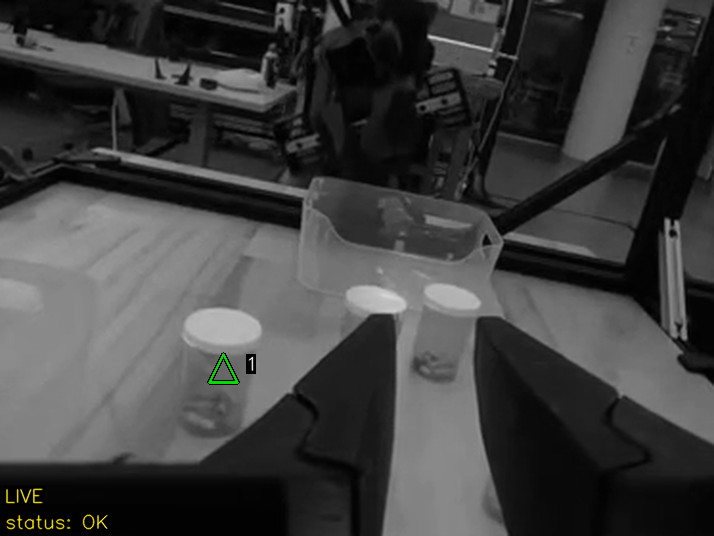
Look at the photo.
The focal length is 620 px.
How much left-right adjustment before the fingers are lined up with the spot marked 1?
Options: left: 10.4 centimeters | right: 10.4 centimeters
left: 10.4 centimeters
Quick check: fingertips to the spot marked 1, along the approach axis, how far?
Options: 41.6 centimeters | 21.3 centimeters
21.3 centimeters
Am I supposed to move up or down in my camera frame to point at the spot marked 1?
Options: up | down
down
